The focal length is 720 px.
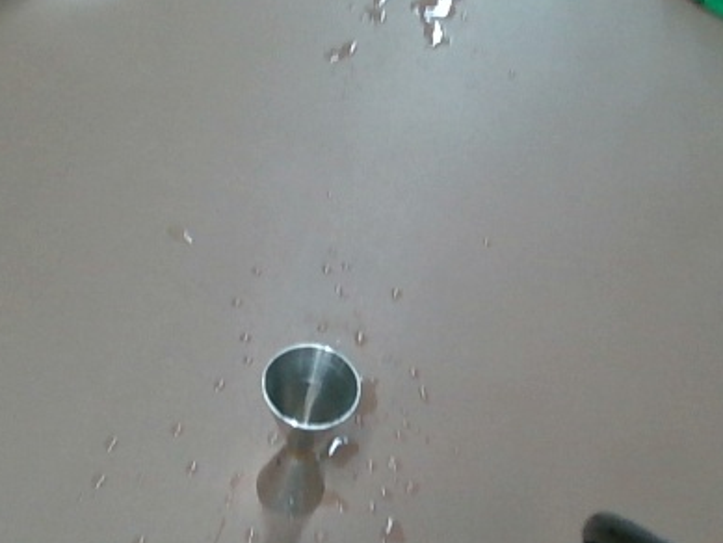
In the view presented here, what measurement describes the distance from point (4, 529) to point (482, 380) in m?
0.313

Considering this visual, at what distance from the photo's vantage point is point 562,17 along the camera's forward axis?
2.848ft

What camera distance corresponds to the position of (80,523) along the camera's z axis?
40.0 cm

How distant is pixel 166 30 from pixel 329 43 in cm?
16.0

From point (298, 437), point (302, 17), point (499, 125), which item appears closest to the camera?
point (298, 437)

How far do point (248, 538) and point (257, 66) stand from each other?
0.457m

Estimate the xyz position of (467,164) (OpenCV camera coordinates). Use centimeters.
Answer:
(9.7, -9.7, 66.3)

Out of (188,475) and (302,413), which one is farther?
(188,475)

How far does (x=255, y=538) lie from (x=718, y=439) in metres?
0.339

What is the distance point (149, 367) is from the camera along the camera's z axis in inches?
18.58

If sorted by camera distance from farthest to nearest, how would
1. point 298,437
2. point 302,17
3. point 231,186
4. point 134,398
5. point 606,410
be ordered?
point 302,17
point 231,186
point 606,410
point 134,398
point 298,437

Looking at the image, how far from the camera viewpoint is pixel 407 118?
2.267ft

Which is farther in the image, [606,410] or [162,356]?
[606,410]

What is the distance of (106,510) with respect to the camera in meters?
0.407

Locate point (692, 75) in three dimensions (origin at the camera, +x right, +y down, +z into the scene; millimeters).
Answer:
(384, -227, 838)

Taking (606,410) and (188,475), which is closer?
(188,475)

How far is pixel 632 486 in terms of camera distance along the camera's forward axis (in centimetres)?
47.4

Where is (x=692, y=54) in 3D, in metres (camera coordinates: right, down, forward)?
(0.396, -0.259, 0.867)

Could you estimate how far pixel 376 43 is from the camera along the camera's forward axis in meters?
0.764

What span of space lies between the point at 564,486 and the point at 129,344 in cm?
30.4

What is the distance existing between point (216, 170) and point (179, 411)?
22.6cm

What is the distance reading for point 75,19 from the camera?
69.8cm

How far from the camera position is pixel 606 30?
0.867m
